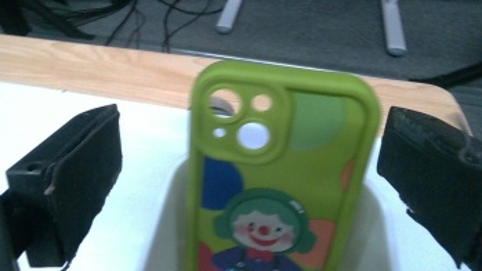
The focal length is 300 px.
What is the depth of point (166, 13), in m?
1.524
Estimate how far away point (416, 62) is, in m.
1.252
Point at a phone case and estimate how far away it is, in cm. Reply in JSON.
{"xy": [283, 123], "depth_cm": 12.3}
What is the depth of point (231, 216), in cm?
14.5
